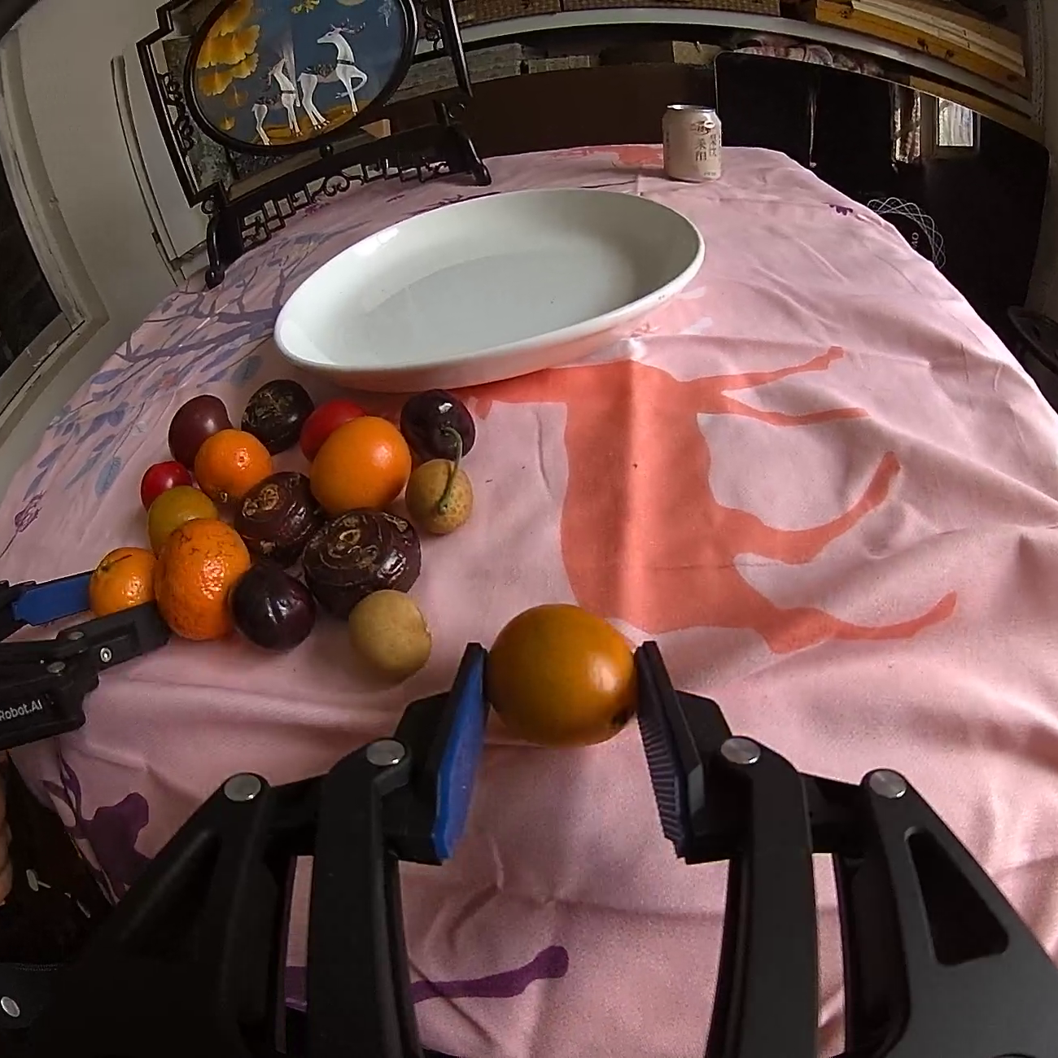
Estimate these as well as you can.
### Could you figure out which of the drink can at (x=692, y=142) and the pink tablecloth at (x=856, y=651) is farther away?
the drink can

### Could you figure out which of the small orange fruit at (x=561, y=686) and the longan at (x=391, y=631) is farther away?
the longan

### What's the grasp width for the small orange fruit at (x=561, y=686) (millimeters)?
roughly 32 mm

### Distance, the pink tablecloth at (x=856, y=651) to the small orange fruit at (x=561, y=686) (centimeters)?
roughly 8.7 cm

